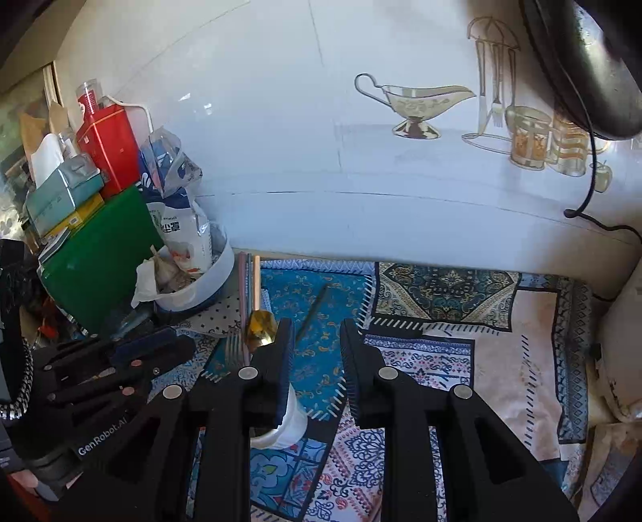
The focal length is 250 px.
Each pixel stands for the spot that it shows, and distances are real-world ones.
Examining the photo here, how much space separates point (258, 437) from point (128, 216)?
460 mm

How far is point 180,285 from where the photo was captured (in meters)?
0.398

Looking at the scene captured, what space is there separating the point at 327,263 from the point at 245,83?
30.0cm

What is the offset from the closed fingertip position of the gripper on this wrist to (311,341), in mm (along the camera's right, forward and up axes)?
(-4, 235, -79)

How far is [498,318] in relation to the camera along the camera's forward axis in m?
0.315

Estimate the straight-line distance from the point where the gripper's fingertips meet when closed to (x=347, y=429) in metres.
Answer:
0.214

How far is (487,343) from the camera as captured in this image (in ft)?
0.947

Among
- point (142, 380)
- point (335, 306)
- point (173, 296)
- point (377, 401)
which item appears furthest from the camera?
point (335, 306)

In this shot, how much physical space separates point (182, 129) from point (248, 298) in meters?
0.323

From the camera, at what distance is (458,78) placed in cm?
16.8

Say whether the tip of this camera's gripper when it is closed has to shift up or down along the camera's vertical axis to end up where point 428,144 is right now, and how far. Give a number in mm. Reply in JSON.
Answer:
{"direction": "up", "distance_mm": 175}

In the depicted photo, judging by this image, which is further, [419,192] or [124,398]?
[419,192]

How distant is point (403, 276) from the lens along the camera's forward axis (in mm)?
366

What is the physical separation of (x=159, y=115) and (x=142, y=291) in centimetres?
31.4

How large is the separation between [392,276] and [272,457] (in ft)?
1.037

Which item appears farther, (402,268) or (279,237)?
(279,237)

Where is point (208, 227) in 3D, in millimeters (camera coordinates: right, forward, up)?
(-161, 352, 59)

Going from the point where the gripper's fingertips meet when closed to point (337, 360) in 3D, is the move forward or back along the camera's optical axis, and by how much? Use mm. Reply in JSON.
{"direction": "forward", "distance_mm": 204}

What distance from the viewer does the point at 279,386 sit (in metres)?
0.076

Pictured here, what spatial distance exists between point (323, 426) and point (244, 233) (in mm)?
358

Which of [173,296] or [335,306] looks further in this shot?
[335,306]

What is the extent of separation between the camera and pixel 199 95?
11.01 inches

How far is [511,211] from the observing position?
0.793ft

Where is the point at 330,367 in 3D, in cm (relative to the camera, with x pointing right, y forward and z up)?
(2.4, 32.7, -14.3)

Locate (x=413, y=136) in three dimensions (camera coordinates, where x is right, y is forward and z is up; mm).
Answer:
(114, 239, 147)

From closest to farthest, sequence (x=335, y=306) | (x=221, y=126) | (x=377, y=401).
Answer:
(x=377, y=401), (x=221, y=126), (x=335, y=306)

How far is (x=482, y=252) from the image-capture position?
0.987 ft
